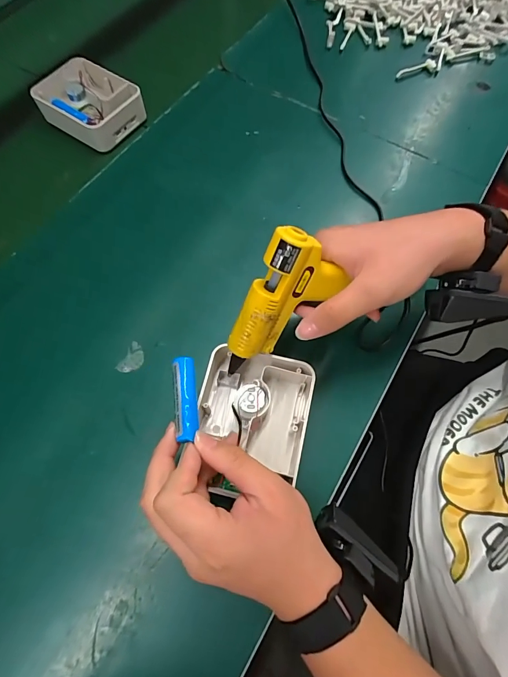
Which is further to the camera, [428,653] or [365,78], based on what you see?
[365,78]

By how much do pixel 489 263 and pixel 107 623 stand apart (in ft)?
1.405

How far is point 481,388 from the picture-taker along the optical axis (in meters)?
0.422

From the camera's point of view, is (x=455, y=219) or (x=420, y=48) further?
(x=420, y=48)

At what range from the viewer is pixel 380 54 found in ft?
1.839

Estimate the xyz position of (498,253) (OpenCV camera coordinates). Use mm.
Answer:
(198, -69, 288)

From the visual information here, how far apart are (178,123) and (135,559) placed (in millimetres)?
532

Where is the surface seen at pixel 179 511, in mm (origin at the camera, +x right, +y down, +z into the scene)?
(-45, 105, 217)

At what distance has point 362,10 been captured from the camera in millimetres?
579

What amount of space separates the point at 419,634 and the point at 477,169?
560 millimetres

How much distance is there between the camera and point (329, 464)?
341 millimetres

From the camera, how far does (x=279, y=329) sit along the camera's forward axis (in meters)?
0.310

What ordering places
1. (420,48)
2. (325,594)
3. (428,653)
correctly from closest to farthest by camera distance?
(325,594) → (428,653) → (420,48)

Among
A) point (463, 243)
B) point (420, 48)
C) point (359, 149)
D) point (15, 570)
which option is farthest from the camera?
point (420, 48)

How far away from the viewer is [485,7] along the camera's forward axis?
1.934 feet

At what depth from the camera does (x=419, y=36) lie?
0.568 metres

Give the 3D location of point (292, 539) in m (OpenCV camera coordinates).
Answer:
(0.027, 0.140, 0.249)

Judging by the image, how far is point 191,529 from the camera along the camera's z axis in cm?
21.5

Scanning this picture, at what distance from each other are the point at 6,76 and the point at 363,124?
0.527 meters

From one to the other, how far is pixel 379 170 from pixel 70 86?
1.448 ft

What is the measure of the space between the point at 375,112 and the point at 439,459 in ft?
1.559

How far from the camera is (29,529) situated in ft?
1.052

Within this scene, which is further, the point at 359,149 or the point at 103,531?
the point at 359,149
